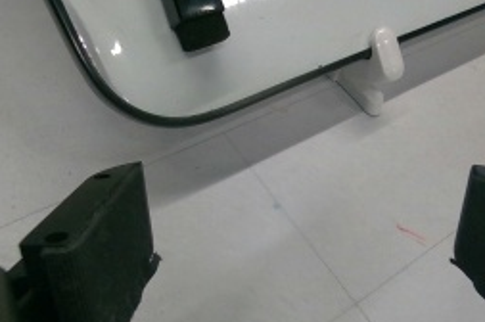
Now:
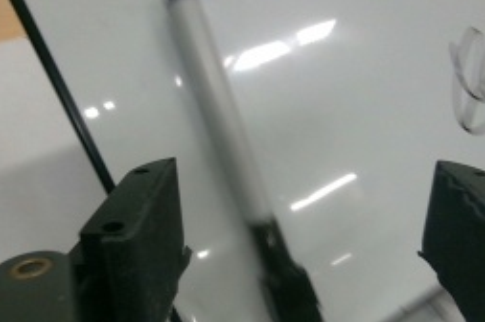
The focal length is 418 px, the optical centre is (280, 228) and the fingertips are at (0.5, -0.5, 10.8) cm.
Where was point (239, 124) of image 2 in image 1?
out of view
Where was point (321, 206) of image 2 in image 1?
out of view
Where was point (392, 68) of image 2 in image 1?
out of view
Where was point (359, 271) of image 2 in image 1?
[271, 8]
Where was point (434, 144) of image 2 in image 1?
out of view
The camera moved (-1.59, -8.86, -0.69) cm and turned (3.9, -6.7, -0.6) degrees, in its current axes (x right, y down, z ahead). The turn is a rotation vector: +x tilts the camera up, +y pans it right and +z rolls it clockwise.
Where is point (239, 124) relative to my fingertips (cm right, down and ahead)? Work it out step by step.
Same point in image 1: out of view, so can't triangulate
Estimated depth ≈ 14.0 cm
Right of the camera = (x − centre x) × depth ÷ focal length = (239 − 280) × 14.0 ÷ 418 = -1.4 cm
Down from the camera = (y − centre y) × depth ÷ focal length = (124 − 228) × 14.0 ÷ 418 = -3.5 cm
From the fingertips = (right, down, depth) − fingertips = (-1.4, -3.5, 14.0) − (0.5, -0.5, 10.8) = (-1.9, -3.0, 3.2) cm
Would the fingertips close on that exact spot? no
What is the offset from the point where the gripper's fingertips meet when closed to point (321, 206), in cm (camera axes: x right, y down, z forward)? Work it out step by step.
Same point in image 1: out of view, so can't triangulate
Estimated depth ≈ 15.6 cm
Right of the camera = (x − centre x) × depth ÷ focal length = (321 − 280) × 15.6 ÷ 418 = 1.5 cm
Down from the camera = (y − centre y) × depth ÷ focal length = (206 − 228) × 15.6 ÷ 418 = -0.8 cm
From the fingertips = (right, down, depth) − fingertips = (1.5, -0.8, 15.6) − (0.5, -0.5, 10.8) = (1.0, -0.3, 4.8) cm
Would the fingertips close on that exact spot? no
